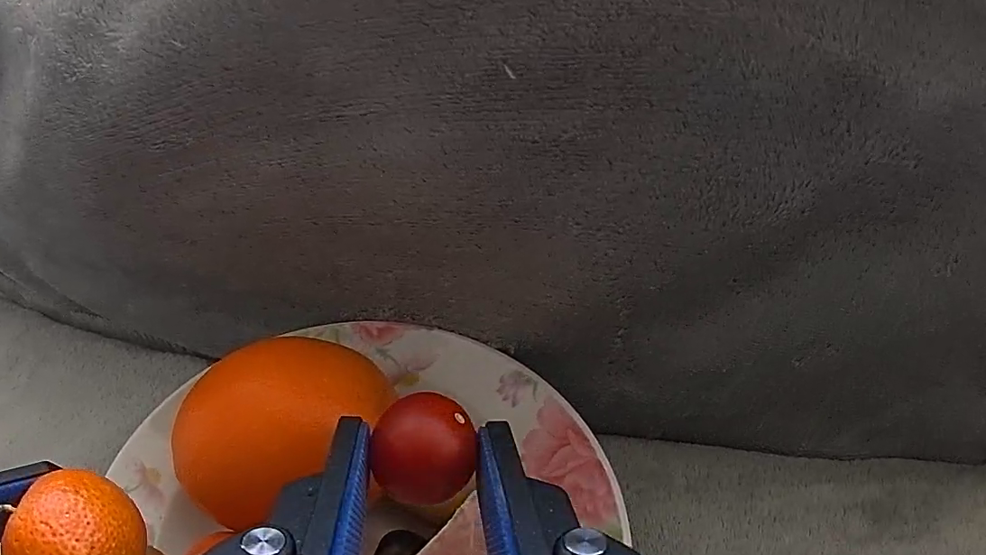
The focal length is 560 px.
The grey blanket roll near (756, 143) is how far from the red cherry tomato near (425, 440)? Use centimeters. Leave out the unit.

9.9

For my lab report, what is the width of the red cherry tomato near (425, 440)? Use centimeters. Leave out the unit.

2.5

depth of the grey blanket roll near (756, 143)
Use centimeters. Leave out the unit.

10.5

depth of the red cherry tomato near (425, 440)
Use centimeters. Leave out the unit.

11.4

